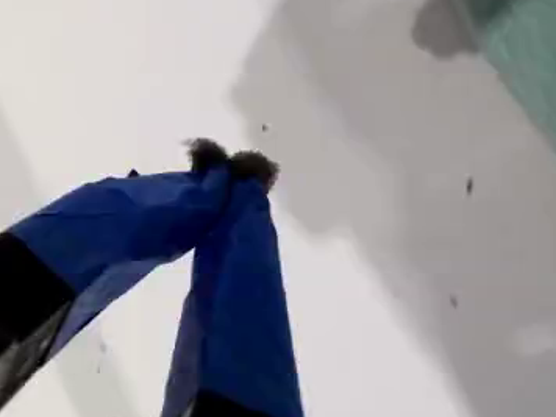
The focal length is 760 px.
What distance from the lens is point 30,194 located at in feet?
0.895

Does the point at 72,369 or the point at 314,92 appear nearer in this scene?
the point at 314,92

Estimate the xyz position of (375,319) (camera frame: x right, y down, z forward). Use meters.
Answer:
(0.026, 0.029, 0.205)

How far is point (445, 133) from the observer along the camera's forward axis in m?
0.184

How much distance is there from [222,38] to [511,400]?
117mm

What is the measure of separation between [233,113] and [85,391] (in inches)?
5.47

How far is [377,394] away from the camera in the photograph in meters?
0.211

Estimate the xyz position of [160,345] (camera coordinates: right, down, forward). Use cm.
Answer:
(-4.0, 4.7, 26.0)

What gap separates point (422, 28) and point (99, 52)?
10.3 cm

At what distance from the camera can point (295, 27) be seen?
193 millimetres

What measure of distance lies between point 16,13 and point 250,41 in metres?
0.094

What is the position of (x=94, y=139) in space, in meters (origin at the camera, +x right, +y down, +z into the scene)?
(-0.060, -0.023, 0.246)

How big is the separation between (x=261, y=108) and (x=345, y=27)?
0.106ft

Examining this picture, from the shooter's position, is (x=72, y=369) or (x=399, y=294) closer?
(x=399, y=294)

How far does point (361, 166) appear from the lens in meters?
0.196

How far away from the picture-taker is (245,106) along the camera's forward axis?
8.21 inches

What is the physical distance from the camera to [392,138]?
0.189 meters

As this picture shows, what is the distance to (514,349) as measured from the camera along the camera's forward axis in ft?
0.614

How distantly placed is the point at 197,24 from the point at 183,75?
0.051 feet

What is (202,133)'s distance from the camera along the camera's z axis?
222 millimetres
